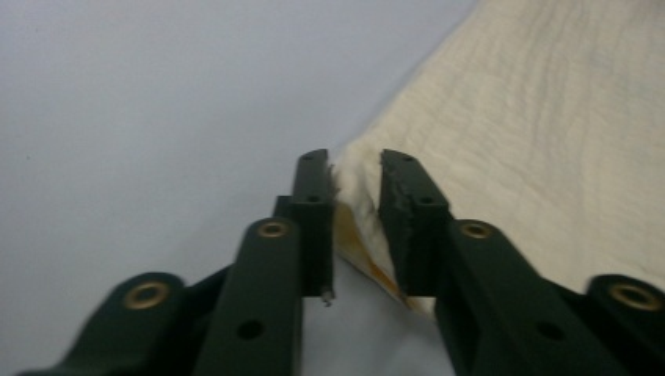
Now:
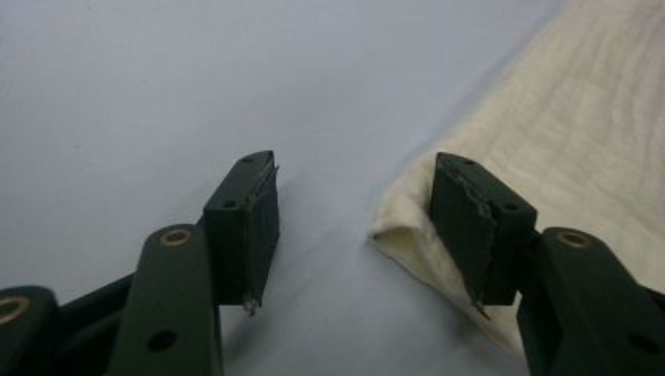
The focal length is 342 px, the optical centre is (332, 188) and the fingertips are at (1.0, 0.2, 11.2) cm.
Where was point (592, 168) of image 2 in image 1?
[492, 145]
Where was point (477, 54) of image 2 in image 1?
[396, 56]
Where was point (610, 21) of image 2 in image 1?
[501, 24]
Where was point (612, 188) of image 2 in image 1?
[509, 162]
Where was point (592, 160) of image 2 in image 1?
[491, 138]
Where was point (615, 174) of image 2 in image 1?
[511, 149]
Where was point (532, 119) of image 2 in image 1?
[440, 106]
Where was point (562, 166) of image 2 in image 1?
[468, 145]
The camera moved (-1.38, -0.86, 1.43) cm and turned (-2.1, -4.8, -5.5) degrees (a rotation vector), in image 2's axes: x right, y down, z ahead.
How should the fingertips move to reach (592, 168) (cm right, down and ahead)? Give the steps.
In image 1: (492, 145)
Lens distortion: small
Corrected for the turn = (492, 145) rotated by (2.1, 4.8, 5.5) degrees = (533, 148)
Parallax in x = 533 - 592 = -59 px
Pixels from centre = 533 - 332 = 201 px
Depth = (focal length * move right - pixels from centre * move ahead) / parallax = (342 * (-1.38) - 201 * 1.43) / (-59) = (-471.96 - 287.43) / (-59) = -759.39 / (-59) = 12.9 cm
Right of the camera = (x - centre x) * depth / focal length = (592 - 332) * 12.9 / 342 = 9.8 cm
Down from the camera = (y - centre y) * depth / focal length = (168 - 188) * 12.9 / 342 = -0.8 cm
Offset = (right, down, depth) - fingertips = (9.8, -0.8, 12.9) - (1.0, 0.2, 11.2) = (8.8, -1.0, 1.7) cm
Between the fingers? no
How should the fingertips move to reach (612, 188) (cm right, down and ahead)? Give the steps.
In image 1: (509, 162)
Lens distortion: small
Corrected for the turn = (509, 162) rotated by (2.1, 4.8, 5.5) degrees = (550, 167)
Parallax in x = 550 - 612 = -62 px
Pixels from centre = 550 - 332 = 218 px
Depth = (focal length * move right - pixels from centre * move ahead) / parallax = (342 * (-1.38) - 218 * 1.43) / (-62) = (-471.96 - 311.74) / (-62) = -783.7 / (-62) = 12.6 cm
Right of the camera = (x - centre x) * depth / focal length = (612 - 332) * 12.6 / 342 = 10.3 cm
Down from the camera = (y - centre y) * depth / focal length = (188 - 188) * 12.6 / 342 = 0.0 cm
Offset = (right, down, depth) - fingertips = (10.3, 0.0, 12.6) - (1.0, 0.2, 11.2) = (9.3, -0.2, 1.4) cm
Between the fingers? no
